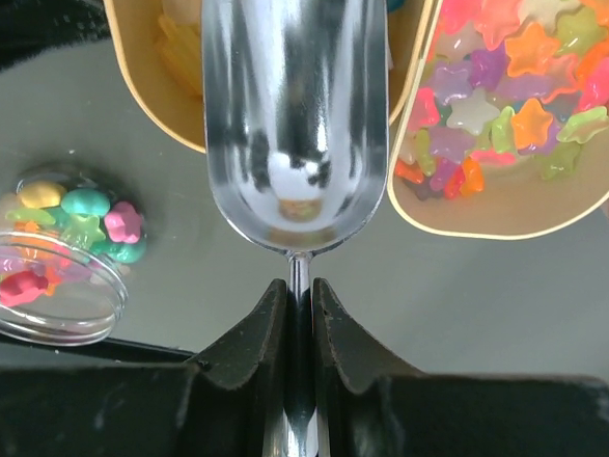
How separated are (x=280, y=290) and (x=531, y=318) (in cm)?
28.8

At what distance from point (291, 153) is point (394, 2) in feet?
0.238

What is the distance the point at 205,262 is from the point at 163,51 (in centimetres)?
15.3

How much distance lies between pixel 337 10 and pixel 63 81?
152 millimetres

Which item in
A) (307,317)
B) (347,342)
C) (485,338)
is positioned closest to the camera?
(347,342)

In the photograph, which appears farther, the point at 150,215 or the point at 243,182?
the point at 150,215

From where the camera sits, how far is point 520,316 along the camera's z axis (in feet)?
1.072

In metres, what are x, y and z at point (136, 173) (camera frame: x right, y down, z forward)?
(-0.095, -0.031, 0.230)

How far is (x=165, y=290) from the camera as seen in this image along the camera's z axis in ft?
1.006

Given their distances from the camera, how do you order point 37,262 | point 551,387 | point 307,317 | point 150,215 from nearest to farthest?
point 551,387, point 307,317, point 37,262, point 150,215

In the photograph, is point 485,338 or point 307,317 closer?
point 307,317

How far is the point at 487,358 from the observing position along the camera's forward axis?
37.8 cm

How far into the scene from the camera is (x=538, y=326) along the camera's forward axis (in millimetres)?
338

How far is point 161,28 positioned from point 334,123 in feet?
0.296

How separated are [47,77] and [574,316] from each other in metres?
0.395

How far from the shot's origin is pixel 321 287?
128mm

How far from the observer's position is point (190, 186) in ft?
0.774

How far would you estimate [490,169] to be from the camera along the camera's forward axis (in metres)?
0.192

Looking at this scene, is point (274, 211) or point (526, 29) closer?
point (274, 211)

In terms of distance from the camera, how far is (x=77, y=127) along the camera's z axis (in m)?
0.209

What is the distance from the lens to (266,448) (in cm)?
7.7

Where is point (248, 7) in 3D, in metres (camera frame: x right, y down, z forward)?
(-0.014, -0.056, 0.102)

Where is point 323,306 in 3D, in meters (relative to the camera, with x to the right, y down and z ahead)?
(0.005, 0.021, 0.111)
